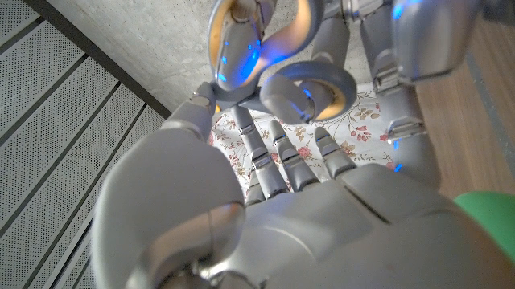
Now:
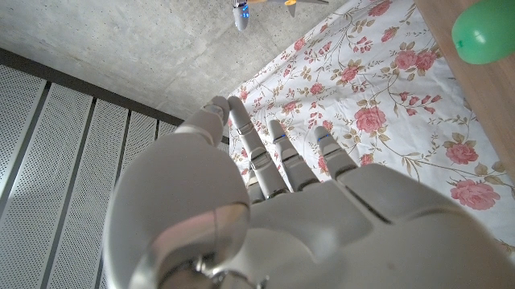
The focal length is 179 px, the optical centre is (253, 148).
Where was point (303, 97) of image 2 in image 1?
hidden
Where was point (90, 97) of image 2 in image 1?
[81, 52]
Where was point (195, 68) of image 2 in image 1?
[199, 73]
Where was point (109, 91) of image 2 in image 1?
[106, 54]
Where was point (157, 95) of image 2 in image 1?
[153, 81]
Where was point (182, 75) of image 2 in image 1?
[184, 74]
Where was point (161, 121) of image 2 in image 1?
[148, 106]
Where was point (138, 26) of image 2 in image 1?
[155, 10]
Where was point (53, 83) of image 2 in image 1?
[46, 21]
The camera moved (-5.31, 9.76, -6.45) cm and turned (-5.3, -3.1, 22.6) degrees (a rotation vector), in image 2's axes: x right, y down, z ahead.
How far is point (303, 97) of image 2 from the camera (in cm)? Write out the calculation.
Same point in image 1: hidden, so can't triangulate
Depth ≈ 76.6 cm
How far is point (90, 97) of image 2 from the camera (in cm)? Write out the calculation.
Same point in image 1: (81, 52)
Lens distortion: small, but non-square pixels can throw off triangulation
Depth ≈ 111.3 cm
